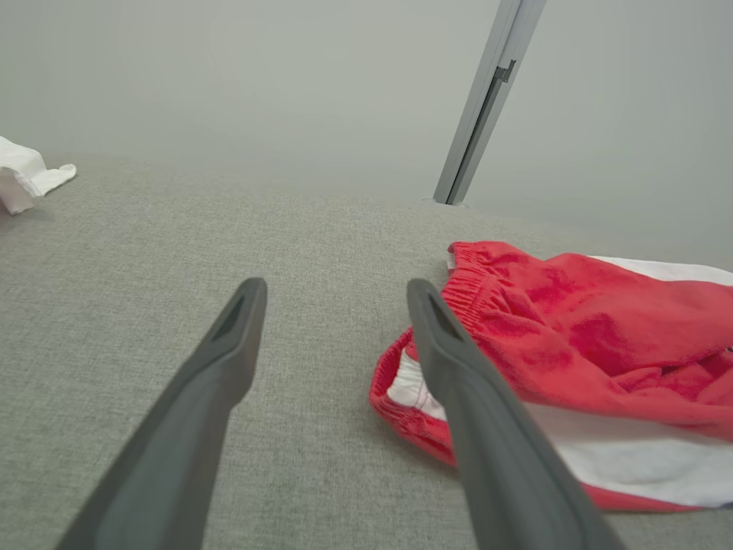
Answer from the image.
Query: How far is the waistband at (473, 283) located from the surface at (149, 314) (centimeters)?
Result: 18
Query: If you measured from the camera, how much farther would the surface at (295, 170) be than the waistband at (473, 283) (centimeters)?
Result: 53
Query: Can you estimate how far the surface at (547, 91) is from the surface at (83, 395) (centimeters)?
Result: 74
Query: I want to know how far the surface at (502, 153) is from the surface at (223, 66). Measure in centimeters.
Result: 52
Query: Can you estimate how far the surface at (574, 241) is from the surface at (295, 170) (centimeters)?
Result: 49
